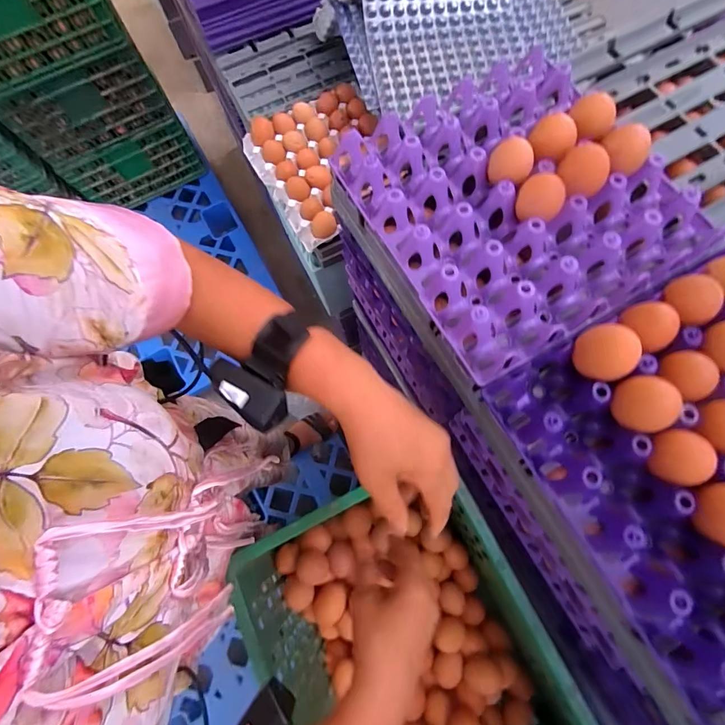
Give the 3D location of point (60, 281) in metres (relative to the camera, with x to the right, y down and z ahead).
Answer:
(-0.153, -0.042, 0.202)

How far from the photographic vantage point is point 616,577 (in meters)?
0.31

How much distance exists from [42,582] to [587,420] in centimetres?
37.9

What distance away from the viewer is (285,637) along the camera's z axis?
0.52m

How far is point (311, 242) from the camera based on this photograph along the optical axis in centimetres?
76.3

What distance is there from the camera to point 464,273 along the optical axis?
1.255ft

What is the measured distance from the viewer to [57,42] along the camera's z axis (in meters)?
1.03

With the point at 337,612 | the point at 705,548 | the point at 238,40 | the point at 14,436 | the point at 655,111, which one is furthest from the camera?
the point at 238,40

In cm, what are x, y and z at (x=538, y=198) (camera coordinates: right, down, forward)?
(16.8, -15.6, 36.2)

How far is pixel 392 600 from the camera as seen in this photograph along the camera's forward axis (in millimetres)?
350

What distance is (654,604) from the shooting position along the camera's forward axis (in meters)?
0.29

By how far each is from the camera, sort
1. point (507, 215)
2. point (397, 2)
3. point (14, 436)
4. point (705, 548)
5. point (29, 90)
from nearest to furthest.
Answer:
1. point (14, 436)
2. point (705, 548)
3. point (507, 215)
4. point (397, 2)
5. point (29, 90)

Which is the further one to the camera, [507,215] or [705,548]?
[507,215]

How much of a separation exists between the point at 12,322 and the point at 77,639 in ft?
0.52

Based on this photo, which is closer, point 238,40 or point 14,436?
point 14,436

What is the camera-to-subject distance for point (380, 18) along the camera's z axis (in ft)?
2.21

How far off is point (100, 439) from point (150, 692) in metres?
0.15

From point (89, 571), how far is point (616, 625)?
400mm

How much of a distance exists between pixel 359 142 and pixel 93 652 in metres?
0.46

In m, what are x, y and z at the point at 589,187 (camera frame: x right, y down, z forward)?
(0.222, -0.171, 0.370)

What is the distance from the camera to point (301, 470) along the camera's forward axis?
1.29m

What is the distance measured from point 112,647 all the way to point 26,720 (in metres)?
0.04

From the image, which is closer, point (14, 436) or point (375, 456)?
point (14, 436)
